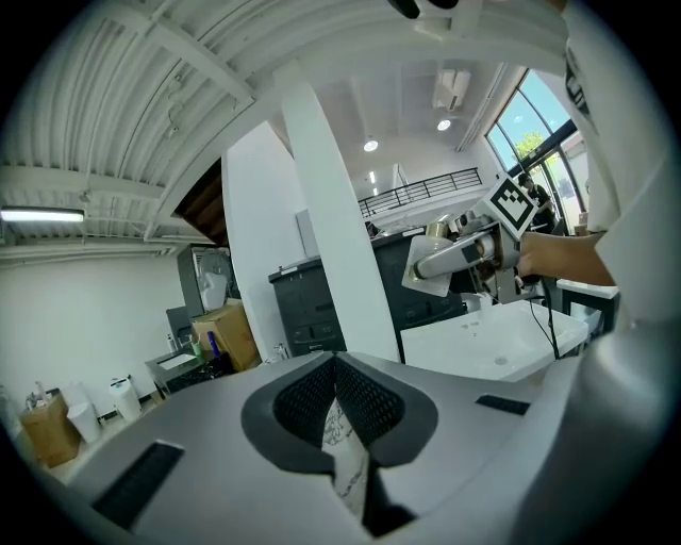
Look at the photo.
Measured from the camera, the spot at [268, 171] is 182 cm away.
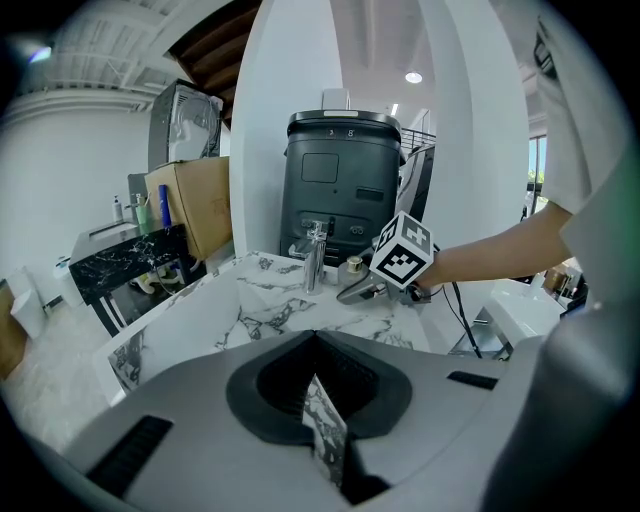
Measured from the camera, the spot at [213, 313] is 30 cm away.
